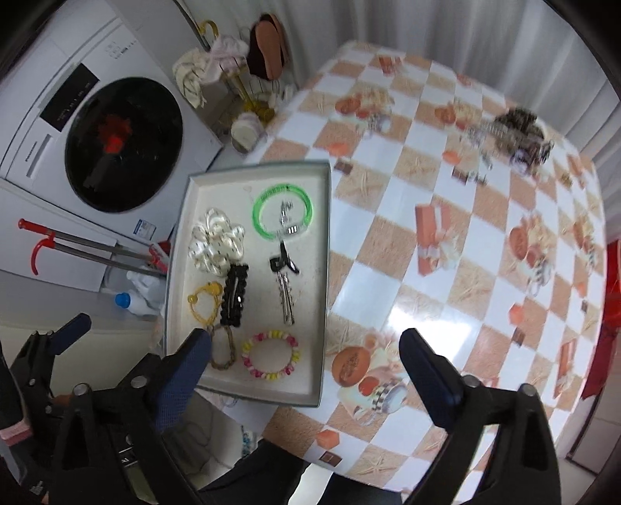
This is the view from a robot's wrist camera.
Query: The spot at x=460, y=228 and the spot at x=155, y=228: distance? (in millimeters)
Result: about 1058 millimeters
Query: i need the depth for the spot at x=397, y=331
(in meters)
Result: about 0.261 meters
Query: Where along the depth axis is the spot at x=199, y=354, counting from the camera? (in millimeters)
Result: about 93 millimeters
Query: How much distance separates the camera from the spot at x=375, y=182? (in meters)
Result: about 0.303 meters
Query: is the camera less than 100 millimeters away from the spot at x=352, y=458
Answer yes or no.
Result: no
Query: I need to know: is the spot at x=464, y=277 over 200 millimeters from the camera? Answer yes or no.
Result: yes
